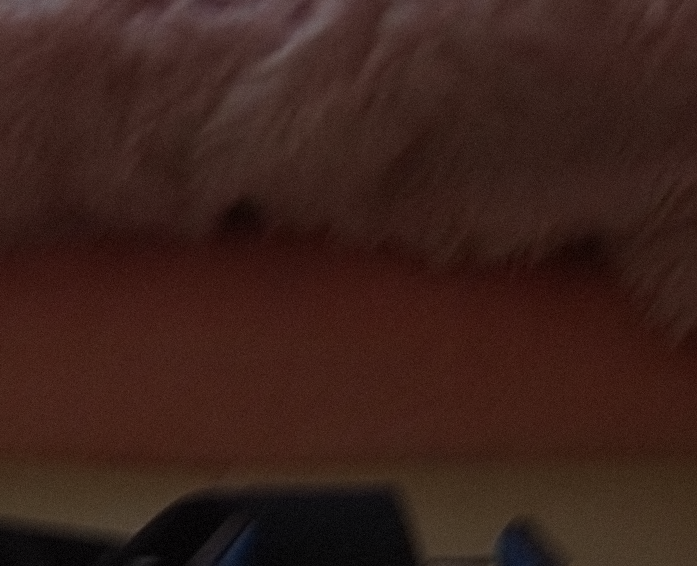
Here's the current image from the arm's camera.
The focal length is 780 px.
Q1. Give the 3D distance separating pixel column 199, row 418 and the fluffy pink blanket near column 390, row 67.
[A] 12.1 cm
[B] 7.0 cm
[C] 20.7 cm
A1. [A]

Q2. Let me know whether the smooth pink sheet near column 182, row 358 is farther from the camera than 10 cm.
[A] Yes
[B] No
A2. [A]

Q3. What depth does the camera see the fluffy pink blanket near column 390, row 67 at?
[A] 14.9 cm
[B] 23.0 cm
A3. [B]

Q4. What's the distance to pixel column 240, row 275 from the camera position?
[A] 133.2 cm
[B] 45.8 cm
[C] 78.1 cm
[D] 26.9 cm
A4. [D]

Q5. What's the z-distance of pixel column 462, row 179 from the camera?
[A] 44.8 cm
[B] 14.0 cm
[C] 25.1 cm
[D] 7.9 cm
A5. [C]

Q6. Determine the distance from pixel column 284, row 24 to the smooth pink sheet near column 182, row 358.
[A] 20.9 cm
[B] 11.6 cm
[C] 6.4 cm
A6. [B]

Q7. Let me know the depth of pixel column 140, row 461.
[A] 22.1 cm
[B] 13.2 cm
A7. [A]

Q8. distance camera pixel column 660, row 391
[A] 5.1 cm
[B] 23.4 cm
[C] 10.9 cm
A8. [B]

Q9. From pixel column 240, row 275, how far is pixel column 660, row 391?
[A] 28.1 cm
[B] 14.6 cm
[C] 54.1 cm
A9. [B]

